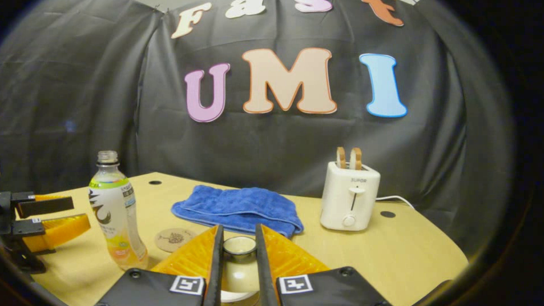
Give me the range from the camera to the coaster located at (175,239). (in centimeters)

28.2 cm

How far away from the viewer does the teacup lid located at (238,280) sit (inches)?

3.6 in

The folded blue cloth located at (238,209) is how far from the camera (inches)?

16.1 in

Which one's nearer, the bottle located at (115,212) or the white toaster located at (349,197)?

the bottle

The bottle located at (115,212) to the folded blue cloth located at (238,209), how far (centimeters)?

29.6 cm

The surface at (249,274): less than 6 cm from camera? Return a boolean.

false

